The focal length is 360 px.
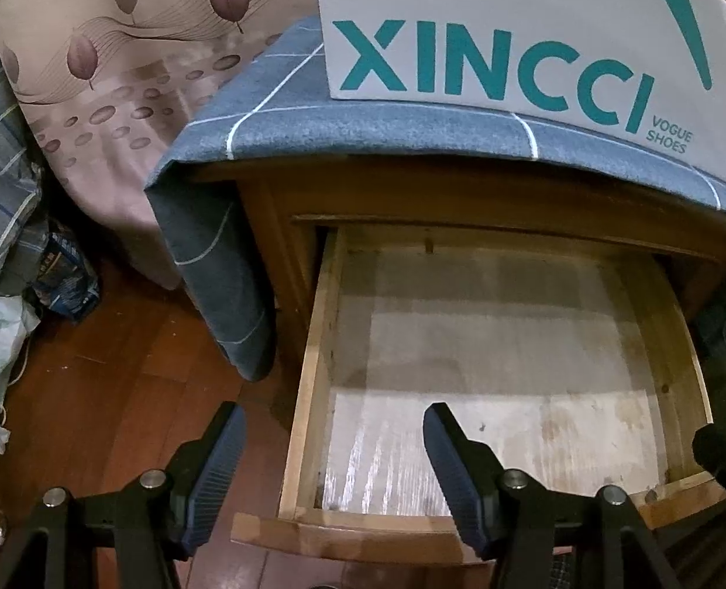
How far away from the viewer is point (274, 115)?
144 millimetres

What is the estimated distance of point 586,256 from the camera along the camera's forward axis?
37.7cm

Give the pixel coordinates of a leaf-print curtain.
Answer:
(135, 54)

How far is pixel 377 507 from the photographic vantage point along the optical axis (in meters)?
0.24

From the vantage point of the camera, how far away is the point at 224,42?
396mm

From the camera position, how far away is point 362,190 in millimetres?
209

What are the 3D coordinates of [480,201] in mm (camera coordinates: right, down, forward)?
(71, -56, 203)

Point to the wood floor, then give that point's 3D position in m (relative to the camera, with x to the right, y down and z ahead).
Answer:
[117,375], at (-0.483, 0.158, 0.578)

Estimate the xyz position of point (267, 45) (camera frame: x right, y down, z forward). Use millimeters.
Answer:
(-135, -382, 436)

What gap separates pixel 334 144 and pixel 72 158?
1.958ft

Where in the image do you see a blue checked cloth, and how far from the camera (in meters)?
(252, 112), 0.151 meters

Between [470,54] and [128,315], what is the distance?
0.78 m

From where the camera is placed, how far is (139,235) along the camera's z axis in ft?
1.72

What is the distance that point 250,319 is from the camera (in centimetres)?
30.9

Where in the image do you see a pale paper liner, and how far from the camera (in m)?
[503,375], 0.302 m

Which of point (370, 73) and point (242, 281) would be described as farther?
point (242, 281)

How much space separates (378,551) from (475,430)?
17.4 centimetres

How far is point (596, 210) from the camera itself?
19.1cm

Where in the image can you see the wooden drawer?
(688,352)

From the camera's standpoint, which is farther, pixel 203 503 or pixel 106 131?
pixel 106 131

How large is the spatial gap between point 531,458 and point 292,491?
0.20 m

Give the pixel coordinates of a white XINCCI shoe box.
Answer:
(515, 13)

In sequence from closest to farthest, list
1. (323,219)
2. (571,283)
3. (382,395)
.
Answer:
(323,219) < (382,395) < (571,283)
